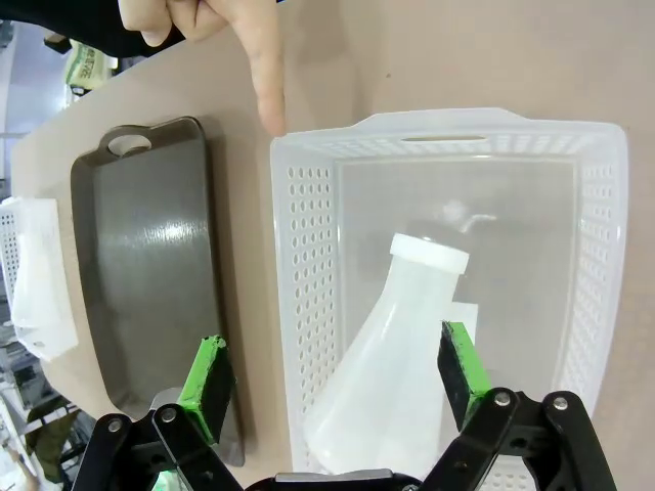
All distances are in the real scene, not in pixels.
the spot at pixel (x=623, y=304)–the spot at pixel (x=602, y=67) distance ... 17.7cm
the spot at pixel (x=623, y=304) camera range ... 21.4cm
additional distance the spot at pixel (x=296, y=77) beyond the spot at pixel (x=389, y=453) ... 5.7cm
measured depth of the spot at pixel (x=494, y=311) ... 26.0cm
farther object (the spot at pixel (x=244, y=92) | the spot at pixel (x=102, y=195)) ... the spot at pixel (x=102, y=195)
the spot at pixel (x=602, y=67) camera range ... 19.1cm
